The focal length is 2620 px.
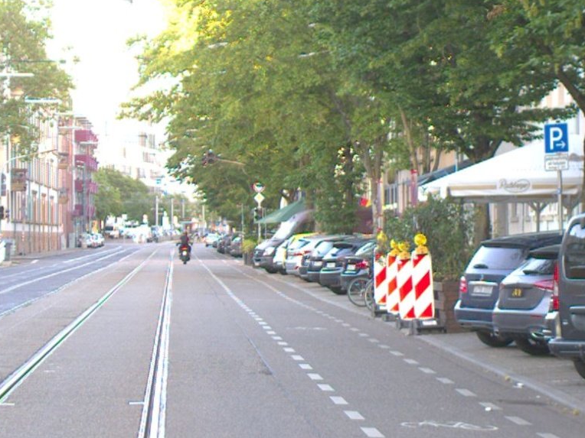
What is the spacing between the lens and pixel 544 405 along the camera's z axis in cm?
2471

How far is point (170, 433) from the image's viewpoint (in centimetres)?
2006

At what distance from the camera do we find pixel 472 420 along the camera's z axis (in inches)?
870

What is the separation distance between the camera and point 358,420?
2156 cm

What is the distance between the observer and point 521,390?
2691 cm

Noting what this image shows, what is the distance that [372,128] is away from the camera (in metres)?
79.3

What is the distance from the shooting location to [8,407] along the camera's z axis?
22621 mm

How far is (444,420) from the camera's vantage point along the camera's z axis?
2181 cm
